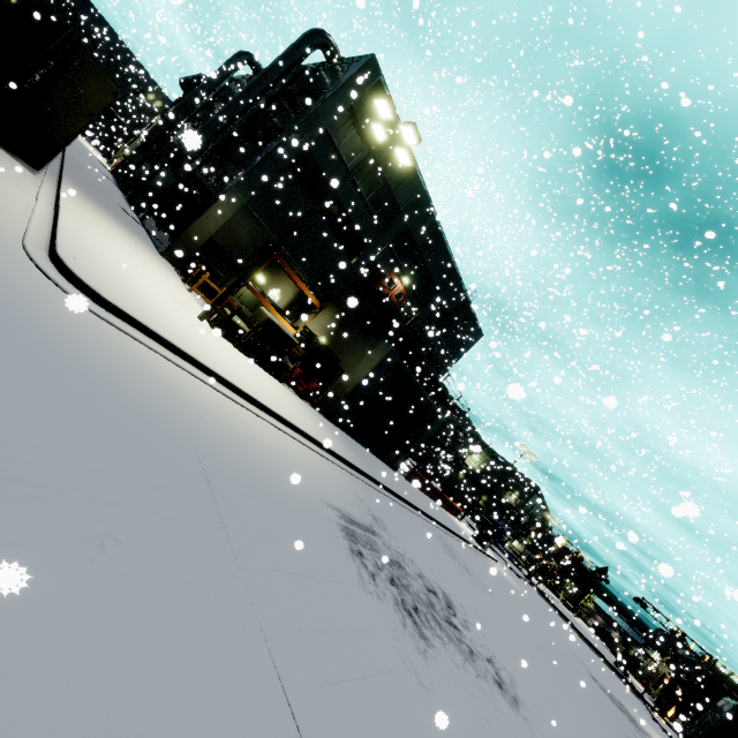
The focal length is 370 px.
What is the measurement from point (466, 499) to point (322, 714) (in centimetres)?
5692

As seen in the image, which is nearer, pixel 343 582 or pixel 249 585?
pixel 249 585

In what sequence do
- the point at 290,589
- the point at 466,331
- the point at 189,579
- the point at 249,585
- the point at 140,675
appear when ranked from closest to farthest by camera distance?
1. the point at 140,675
2. the point at 189,579
3. the point at 249,585
4. the point at 290,589
5. the point at 466,331

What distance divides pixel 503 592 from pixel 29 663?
25042 mm

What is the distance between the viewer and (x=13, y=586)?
42.1 inches

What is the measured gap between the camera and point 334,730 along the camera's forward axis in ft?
11.4

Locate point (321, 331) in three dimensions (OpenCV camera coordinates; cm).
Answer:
(-291, -228, 2245)

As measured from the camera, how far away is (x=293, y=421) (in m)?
11.5

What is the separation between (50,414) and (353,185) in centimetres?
2163

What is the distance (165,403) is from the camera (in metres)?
6.16

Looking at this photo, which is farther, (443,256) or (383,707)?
(443,256)

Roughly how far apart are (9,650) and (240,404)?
755 centimetres

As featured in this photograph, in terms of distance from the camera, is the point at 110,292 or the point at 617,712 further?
the point at 617,712

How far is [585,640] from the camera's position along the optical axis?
4684 cm

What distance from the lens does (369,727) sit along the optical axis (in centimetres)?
388

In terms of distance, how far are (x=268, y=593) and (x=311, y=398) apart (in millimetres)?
14016

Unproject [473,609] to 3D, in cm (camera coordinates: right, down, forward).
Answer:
(343, 790, 1212)

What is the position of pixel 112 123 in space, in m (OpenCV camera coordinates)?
(-43.59, -41.63, 62.69)

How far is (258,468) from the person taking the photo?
7.13 metres

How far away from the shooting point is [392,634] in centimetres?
602

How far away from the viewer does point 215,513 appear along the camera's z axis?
474cm

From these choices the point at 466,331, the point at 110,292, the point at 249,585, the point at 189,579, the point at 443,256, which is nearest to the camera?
the point at 189,579

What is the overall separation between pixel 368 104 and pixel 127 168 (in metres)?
30.1
